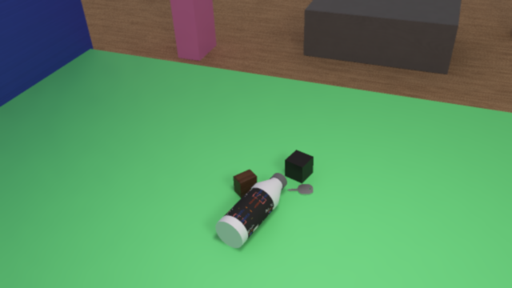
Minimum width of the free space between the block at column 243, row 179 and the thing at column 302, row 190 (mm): 55 mm
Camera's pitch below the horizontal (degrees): 36°
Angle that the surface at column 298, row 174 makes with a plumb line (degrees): 0°
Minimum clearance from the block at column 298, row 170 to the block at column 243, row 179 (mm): 65 mm
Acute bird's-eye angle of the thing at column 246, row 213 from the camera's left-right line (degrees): 57°
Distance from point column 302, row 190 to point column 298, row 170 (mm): 35 mm
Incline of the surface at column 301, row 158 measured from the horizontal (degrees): 0°
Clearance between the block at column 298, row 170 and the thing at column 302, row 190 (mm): 5 mm
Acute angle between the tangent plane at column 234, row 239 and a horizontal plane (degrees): 90°
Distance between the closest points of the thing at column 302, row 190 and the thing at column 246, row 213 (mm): 13 mm
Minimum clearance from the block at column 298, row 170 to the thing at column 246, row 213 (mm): 38 mm
